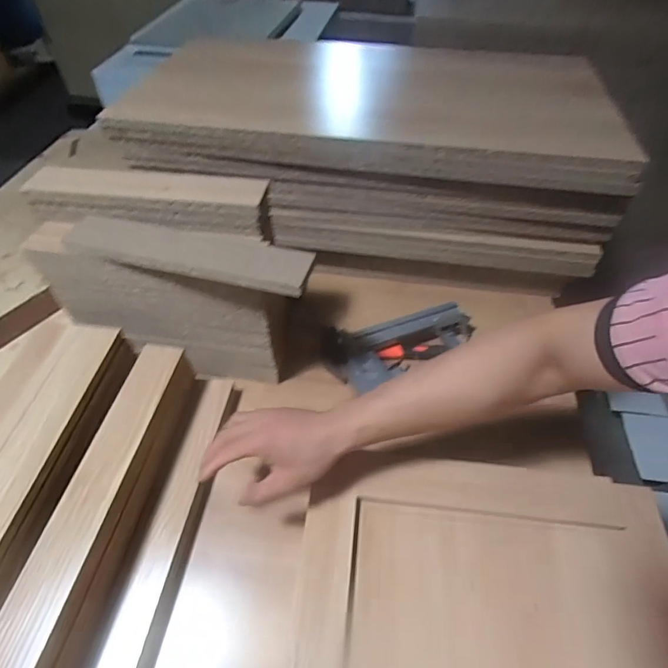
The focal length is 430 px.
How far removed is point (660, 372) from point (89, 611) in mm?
602

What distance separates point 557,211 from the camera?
24.31 inches

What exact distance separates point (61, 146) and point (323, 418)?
105.6 cm

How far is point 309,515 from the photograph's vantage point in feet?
1.587

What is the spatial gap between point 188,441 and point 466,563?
15.15 inches

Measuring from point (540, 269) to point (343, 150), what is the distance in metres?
0.366

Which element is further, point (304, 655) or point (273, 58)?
point (273, 58)

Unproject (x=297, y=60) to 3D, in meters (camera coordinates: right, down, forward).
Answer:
(-0.068, -0.509, 0.795)

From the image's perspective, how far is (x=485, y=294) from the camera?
776 millimetres

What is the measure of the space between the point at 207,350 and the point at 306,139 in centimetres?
32.5

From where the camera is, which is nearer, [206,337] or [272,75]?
[206,337]

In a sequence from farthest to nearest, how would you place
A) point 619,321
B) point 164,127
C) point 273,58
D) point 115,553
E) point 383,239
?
point 273,58 > point 383,239 > point 164,127 > point 115,553 > point 619,321

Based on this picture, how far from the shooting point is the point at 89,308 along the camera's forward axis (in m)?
0.581

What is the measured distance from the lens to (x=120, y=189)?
514 mm

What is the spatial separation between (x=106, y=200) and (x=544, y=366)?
0.516 metres

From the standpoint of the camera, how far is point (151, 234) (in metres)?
0.493

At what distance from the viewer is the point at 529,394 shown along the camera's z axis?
1.310ft

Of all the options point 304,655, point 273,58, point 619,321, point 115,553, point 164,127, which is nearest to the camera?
point 619,321

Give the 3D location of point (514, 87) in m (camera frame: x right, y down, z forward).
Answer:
(0.293, -0.400, 0.695)

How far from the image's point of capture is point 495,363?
15.92 inches

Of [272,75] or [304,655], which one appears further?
[272,75]

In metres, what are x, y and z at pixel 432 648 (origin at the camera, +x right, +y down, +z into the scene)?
(0.095, 0.303, 0.412)

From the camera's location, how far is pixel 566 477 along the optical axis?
19.59 inches
